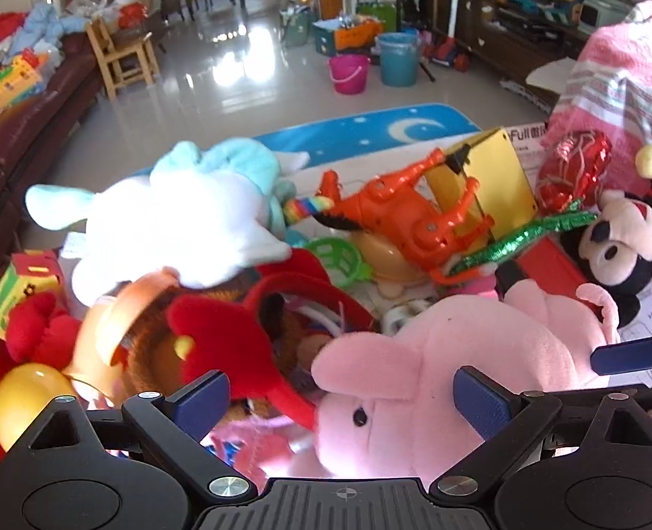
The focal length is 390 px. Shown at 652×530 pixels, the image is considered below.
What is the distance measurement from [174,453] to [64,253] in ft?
1.251

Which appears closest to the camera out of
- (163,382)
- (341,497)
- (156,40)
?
(341,497)

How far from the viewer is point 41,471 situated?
53 millimetres

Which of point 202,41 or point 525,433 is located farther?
point 202,41

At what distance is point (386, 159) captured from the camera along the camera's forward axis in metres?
0.496

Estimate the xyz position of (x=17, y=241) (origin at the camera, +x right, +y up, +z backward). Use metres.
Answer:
(-1.249, 0.109, -1.200)

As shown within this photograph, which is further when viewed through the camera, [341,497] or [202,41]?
[202,41]

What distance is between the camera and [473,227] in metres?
0.348

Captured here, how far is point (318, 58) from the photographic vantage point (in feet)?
7.463

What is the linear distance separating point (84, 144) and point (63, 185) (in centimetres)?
40.6

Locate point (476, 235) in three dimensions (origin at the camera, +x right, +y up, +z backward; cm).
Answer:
(13.6, 2.8, -33.5)

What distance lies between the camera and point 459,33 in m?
1.884

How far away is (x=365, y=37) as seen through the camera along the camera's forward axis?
211.4 centimetres

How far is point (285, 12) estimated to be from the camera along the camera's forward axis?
2.378m

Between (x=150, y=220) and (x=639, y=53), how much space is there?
2.070 feet

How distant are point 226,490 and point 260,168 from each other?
0.876 ft

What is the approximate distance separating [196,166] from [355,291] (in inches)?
7.48

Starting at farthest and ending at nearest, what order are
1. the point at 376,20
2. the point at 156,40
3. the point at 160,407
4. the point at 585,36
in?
the point at 156,40 > the point at 376,20 > the point at 585,36 > the point at 160,407

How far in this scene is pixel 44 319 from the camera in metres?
0.319

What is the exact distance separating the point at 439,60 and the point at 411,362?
7.516 feet

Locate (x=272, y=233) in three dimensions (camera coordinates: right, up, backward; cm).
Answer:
(-4.3, 2.5, -30.9)

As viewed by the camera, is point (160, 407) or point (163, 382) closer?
point (160, 407)

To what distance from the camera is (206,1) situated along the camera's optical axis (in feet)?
12.584
